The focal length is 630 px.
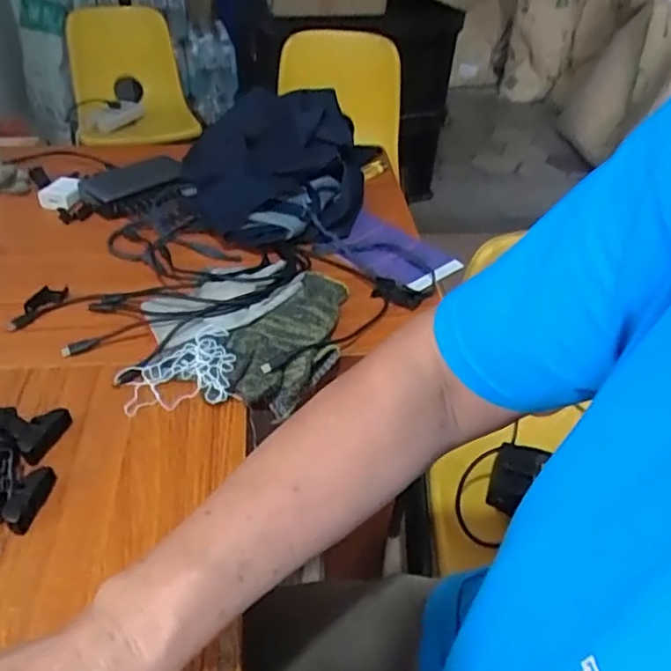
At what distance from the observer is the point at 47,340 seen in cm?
57.5

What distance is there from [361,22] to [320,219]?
1326 mm

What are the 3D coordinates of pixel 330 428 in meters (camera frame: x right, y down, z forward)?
(-0.003, 0.051, 0.347)

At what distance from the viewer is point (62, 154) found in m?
0.884

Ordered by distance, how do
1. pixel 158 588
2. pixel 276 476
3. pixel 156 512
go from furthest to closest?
1. pixel 156 512
2. pixel 276 476
3. pixel 158 588

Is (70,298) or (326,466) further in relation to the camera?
(70,298)

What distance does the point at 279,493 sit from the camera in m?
0.322

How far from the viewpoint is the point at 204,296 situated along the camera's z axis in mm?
592

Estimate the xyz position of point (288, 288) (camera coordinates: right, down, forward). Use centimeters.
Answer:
(-4.7, -4.7, 62.0)

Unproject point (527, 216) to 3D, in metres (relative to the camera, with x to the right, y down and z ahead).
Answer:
(0.751, -0.466, 2.450)

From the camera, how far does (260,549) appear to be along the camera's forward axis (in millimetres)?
305

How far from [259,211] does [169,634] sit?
20.69 inches

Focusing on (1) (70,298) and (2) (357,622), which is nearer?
(2) (357,622)

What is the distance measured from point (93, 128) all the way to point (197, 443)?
5.467 ft

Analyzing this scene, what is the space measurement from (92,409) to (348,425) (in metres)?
0.266

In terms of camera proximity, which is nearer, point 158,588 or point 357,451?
point 158,588

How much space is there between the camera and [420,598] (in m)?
0.500

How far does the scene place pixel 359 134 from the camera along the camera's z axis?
1856 mm

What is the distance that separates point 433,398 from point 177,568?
165mm

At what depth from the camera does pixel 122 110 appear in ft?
6.965

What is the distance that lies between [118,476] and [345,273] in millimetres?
326

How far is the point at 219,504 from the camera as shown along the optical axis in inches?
12.62

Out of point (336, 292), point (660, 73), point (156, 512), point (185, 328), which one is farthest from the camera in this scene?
point (660, 73)
